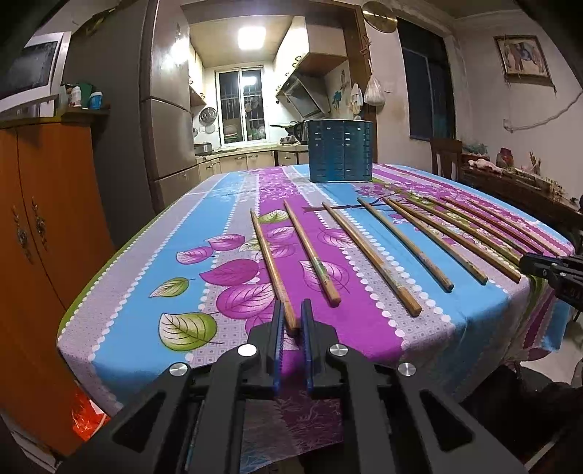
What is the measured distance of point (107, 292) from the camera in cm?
15.6

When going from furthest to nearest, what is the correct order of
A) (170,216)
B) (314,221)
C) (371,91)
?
(371,91) → (170,216) → (314,221)

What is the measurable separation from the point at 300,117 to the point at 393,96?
75.90 inches

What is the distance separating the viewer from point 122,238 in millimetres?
800

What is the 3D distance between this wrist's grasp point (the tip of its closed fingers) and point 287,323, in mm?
11

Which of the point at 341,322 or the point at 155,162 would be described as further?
the point at 155,162

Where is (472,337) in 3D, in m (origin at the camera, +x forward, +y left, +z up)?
(0.108, -0.126, -0.062)

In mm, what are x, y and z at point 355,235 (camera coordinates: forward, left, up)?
(221, -66, 13)

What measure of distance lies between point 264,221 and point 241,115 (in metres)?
3.68

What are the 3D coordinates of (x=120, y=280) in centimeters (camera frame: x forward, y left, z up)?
(17.6, 17.0, -3.2)

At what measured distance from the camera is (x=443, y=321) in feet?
0.37

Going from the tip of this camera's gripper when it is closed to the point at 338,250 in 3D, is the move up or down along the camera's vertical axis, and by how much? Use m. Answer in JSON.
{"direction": "up", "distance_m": 0.033}

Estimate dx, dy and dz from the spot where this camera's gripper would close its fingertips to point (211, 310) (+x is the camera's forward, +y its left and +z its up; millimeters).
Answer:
(11, 54, -7)

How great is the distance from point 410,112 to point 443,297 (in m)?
2.07

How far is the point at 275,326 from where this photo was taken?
0.10m

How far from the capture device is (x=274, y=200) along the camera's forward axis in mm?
368

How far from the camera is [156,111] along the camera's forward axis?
664mm

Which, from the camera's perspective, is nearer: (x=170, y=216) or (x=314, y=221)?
(x=314, y=221)

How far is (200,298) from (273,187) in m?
0.35

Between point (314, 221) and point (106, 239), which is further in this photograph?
point (106, 239)

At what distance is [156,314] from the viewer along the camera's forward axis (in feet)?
0.45

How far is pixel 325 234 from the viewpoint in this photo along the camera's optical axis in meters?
0.24

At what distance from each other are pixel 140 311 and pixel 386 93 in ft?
6.45

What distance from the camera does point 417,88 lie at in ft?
4.67

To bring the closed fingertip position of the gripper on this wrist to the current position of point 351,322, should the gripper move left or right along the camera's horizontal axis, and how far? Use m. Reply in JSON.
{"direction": "right", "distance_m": 0.036}

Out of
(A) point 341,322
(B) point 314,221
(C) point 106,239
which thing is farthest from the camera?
(C) point 106,239

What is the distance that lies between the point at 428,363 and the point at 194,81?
3.07 metres
